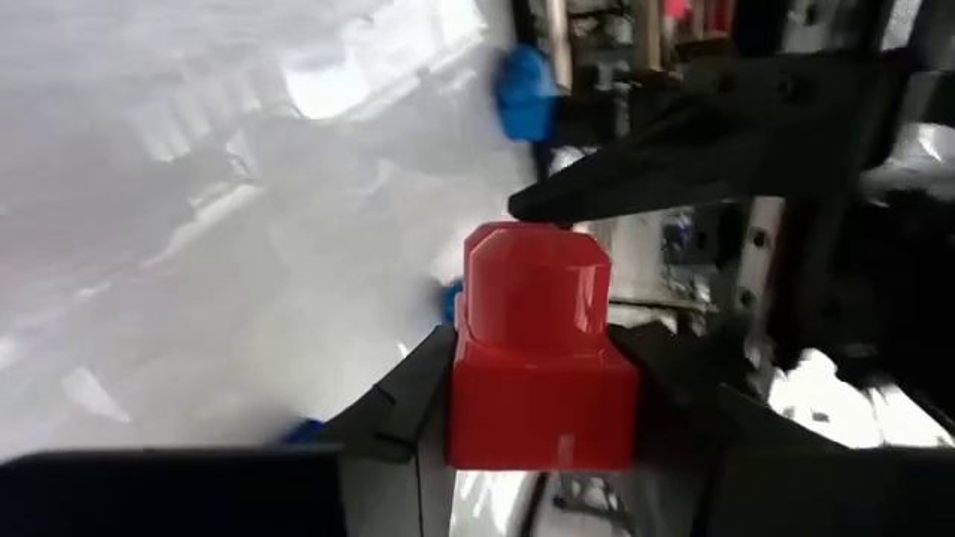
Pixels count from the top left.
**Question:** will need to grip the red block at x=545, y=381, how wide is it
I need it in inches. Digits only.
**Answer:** 1.1

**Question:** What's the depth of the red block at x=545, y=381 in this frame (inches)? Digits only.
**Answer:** 3.1

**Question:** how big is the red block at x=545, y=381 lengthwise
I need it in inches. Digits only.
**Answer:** 1.6

